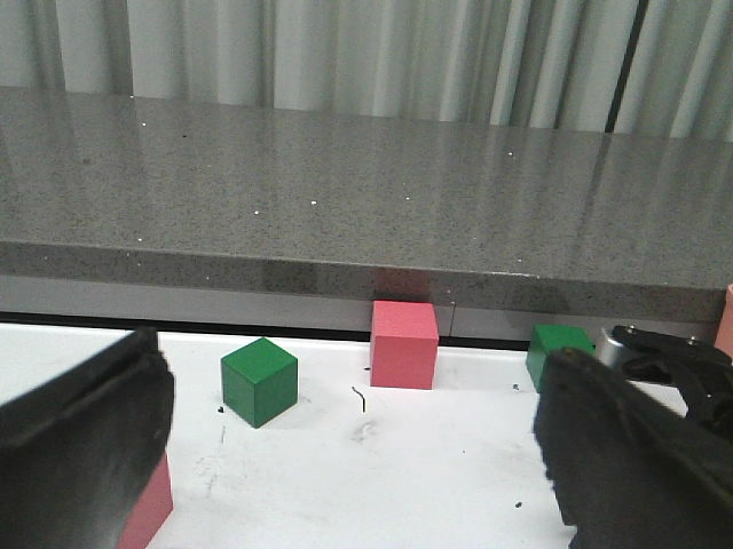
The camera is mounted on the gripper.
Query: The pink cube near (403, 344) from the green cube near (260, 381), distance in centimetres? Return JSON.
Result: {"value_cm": 13.3}
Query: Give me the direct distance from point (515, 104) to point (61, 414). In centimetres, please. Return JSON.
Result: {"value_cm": 117.8}
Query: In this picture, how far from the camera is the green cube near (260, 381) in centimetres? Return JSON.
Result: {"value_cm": 46.2}
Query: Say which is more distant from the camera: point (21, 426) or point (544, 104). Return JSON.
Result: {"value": "point (544, 104)"}
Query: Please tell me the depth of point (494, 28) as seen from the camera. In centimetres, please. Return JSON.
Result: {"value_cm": 107.4}
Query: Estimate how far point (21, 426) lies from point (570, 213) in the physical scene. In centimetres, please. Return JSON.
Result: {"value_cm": 72.3}
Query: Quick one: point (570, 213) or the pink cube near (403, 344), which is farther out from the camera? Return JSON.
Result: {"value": "point (570, 213)"}
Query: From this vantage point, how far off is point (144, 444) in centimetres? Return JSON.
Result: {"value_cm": 9.0}
